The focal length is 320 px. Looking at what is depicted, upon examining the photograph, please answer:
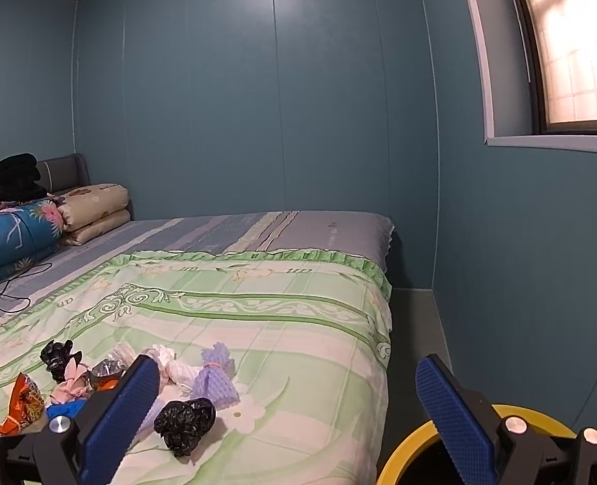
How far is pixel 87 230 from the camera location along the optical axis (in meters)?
1.69

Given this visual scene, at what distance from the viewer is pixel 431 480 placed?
10.94 inches

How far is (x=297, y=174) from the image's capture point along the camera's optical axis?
1812 mm

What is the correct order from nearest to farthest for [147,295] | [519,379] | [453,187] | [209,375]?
[209,375] < [519,379] < [147,295] < [453,187]

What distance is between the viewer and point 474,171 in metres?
0.96

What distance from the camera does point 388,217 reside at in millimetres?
1748

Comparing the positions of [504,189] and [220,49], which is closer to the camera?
[504,189]

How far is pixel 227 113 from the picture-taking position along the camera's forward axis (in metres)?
1.81

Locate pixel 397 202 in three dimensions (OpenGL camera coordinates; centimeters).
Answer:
(54.9, 22.6, -171.1)

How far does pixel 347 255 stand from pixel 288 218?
0.74m

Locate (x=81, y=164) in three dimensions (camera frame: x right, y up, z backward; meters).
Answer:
(-1.798, 0.687, -2.164)

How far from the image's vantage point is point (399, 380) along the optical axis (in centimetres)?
109.1

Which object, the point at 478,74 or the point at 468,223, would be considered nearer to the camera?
the point at 478,74

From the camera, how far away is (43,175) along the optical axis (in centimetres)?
180.7

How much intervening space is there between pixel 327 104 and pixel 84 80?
2.06 metres

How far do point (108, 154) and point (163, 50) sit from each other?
911 mm

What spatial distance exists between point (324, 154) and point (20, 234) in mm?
1709

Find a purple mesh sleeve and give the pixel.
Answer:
[214,382]
